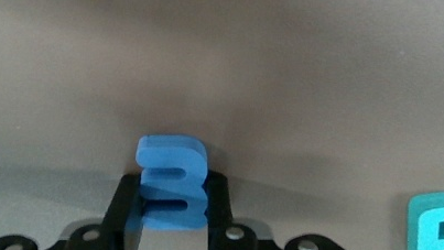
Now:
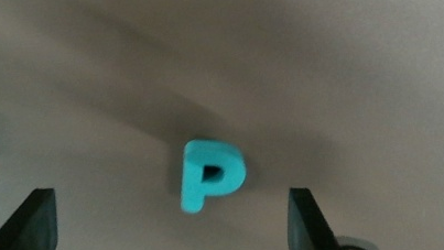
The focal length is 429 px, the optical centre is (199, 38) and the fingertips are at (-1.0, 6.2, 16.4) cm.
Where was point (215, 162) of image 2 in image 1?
out of view
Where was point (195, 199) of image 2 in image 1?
out of view
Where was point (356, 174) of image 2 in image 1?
out of view
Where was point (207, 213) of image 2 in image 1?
out of view
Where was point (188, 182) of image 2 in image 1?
[424, 241]
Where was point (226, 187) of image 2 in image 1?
out of view
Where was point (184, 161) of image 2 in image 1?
[415, 219]
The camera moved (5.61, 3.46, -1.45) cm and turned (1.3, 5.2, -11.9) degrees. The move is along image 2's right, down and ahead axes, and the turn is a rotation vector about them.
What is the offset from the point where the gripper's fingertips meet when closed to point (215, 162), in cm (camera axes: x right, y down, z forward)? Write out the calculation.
Match in image 1: out of view, so can't triangulate
Depth by eye ≈ 17.5 cm
Right of the camera = (x − centre x) × depth / focal length = (215 − 199) × 17.5 / 429 = 0.7 cm
Down from the camera = (y − centre y) × depth / focal length = (162 − 38) × 17.5 / 429 = 5.1 cm
Offset = (right, down, depth) − fingertips = (0.7, 5.1, 17.5) − (-1.0, 6.2, 16.4) = (1.7, -1.1, 1.1) cm
Between the fingers? maybe
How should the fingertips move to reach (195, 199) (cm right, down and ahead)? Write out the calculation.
Match in image 1: out of view, so can't triangulate
Depth by eye ≈ 18.1 cm
Right of the camera = (x − centre x) × depth / focal length = (195 − 199) × 18.1 / 429 = -0.2 cm
Down from the camera = (y − centre y) × depth / focal length = (199 − 38) × 18.1 / 429 = 6.8 cm
Offset = (right, down, depth) − fingertips = (-0.2, 6.8, 18.1) − (-1.0, 6.2, 16.4) = (0.8, 0.6, 1.7) cm
Between the fingers? no
